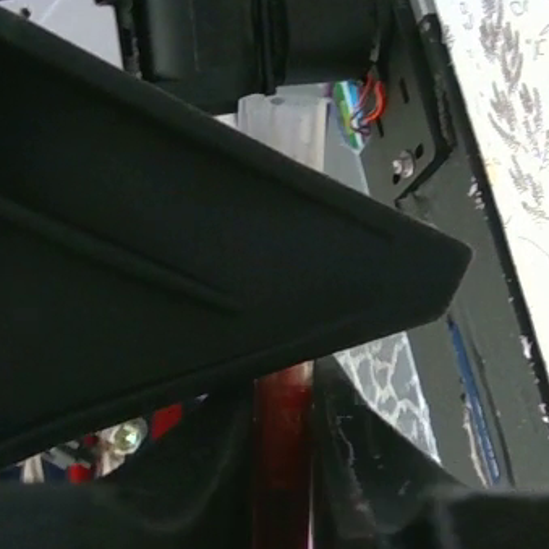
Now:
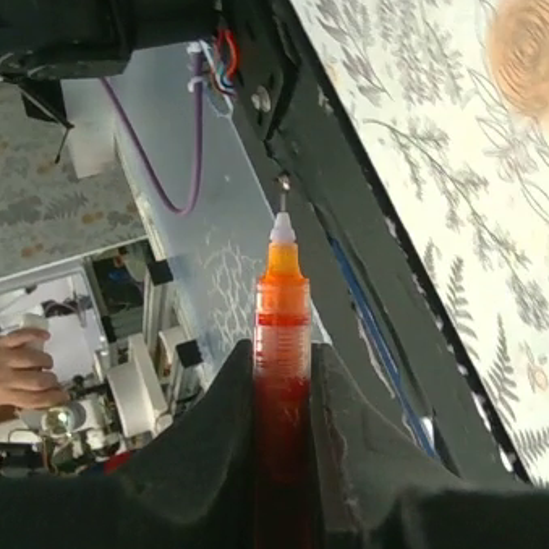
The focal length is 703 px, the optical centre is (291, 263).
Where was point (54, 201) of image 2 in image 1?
hidden
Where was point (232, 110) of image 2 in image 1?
[362, 149]
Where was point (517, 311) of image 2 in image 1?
out of view
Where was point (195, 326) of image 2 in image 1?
hidden
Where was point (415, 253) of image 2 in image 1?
[548, 384]
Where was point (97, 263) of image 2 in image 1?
hidden
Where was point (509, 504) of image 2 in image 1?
on the gripper
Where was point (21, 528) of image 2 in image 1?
on the gripper
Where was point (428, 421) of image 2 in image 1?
hidden
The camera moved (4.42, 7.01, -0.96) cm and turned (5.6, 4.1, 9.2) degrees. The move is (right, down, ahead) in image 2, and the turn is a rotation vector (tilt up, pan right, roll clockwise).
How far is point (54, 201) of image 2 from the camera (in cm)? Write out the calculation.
In image 1: hidden, so can't triangulate
Estimated depth ≈ 227.0 cm
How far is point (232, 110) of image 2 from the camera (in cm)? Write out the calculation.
In image 1: (362, 149)
Lens distortion: small
Without the rotation = (362, 149) rotated by (-5.6, -4.1, -9.2) degrees = (298, 213)
Shift in y = 213 − 110 = 103 px
Pixels from centre = 213 − 263 = -50 px
Depth = (focal length × move down − pixels from centre × move ahead) / shift = (703 × 7.01 − (-50) × (-0.96)) / 103 = (4928.03 − 48) / 103 = 4880.03 / 103 = 47.4 cm
